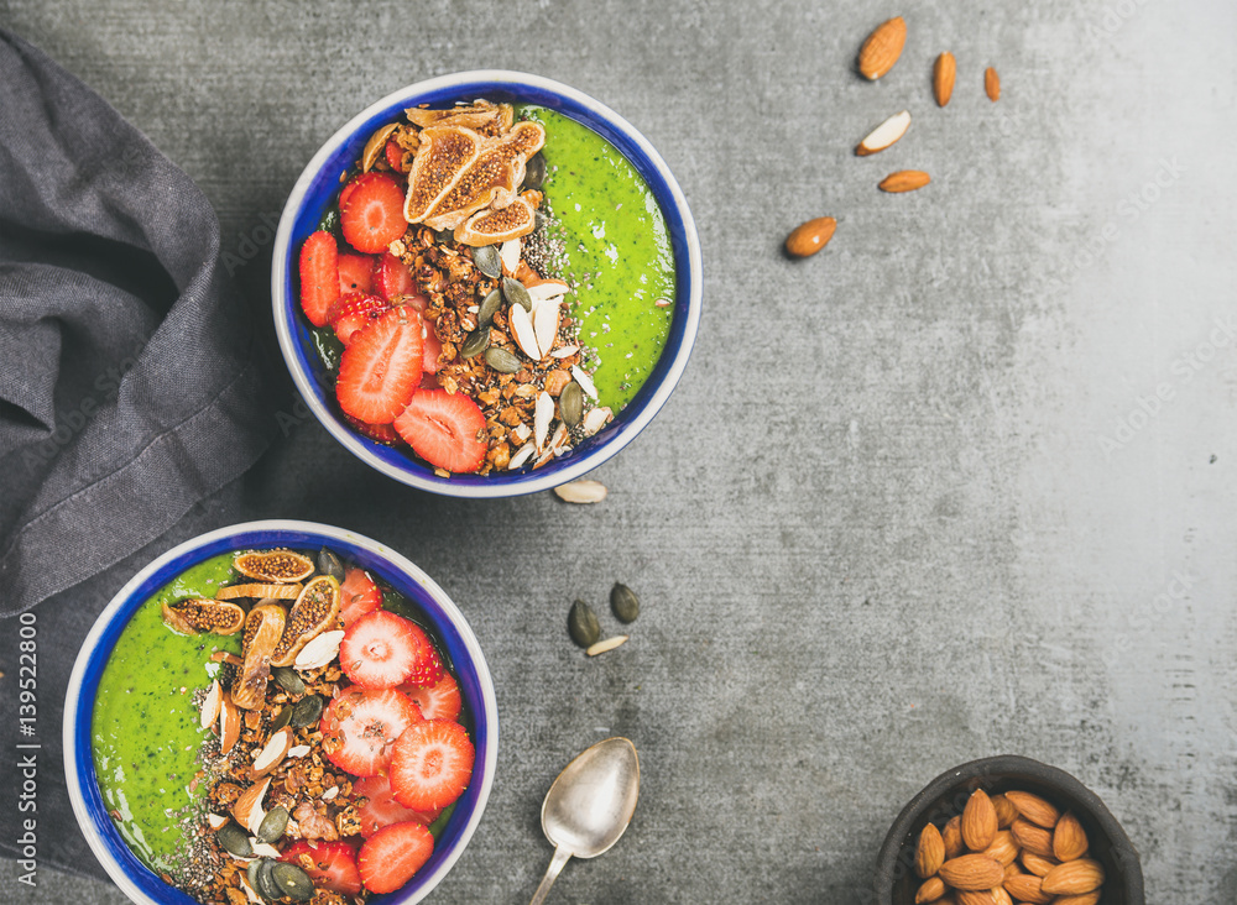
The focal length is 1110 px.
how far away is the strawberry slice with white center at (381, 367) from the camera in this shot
36.5 cm
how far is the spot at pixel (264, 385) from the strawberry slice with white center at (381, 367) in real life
8.8 cm
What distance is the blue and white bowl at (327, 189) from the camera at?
38.0 cm
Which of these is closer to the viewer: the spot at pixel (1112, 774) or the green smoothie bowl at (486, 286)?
the green smoothie bowl at (486, 286)
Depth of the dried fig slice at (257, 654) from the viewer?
37.6 cm
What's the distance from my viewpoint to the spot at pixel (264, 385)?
42.9 cm
